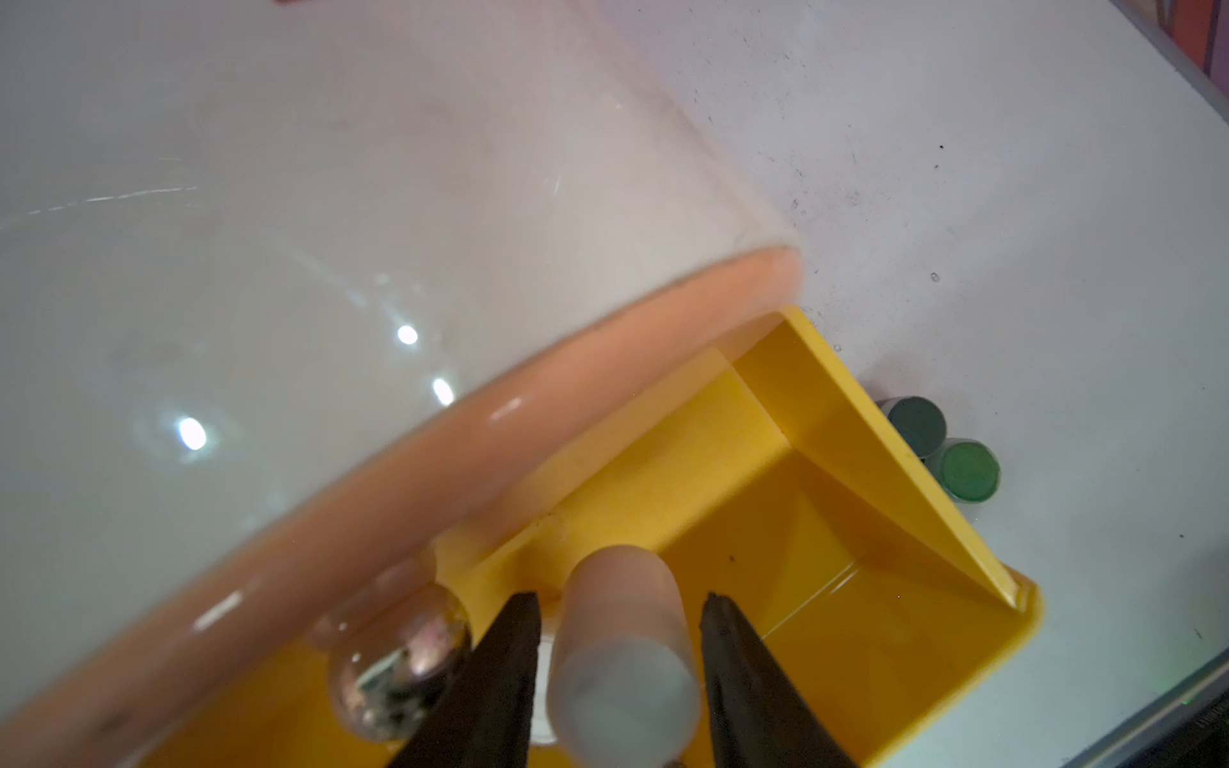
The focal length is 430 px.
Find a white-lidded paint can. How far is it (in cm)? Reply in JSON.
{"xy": [621, 691], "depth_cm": 7.9}
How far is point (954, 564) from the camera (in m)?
0.118
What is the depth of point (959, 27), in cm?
30.2
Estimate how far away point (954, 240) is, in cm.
28.3
